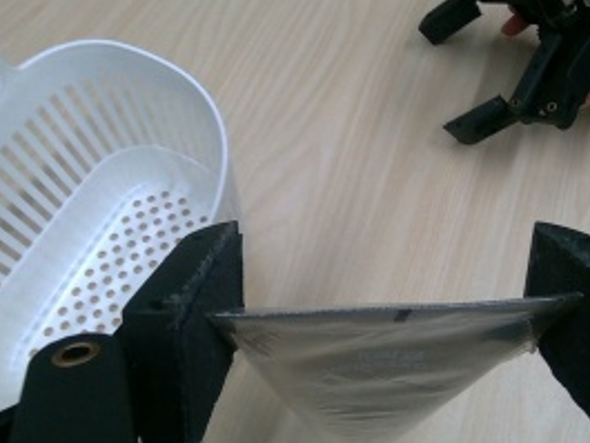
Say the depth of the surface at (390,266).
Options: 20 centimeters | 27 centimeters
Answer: 27 centimeters
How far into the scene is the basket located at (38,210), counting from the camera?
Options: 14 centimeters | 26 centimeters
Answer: 26 centimeters
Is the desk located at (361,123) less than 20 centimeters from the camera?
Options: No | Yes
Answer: No
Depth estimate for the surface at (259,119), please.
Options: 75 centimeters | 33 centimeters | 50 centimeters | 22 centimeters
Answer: 33 centimeters
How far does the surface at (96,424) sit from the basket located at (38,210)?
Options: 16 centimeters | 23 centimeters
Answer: 23 centimeters
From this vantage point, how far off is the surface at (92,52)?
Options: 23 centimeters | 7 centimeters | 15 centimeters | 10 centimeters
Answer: 23 centimeters
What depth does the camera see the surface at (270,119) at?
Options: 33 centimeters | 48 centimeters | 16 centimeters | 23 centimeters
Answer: 33 centimeters
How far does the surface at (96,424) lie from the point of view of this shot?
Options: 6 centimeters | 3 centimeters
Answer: 6 centimeters
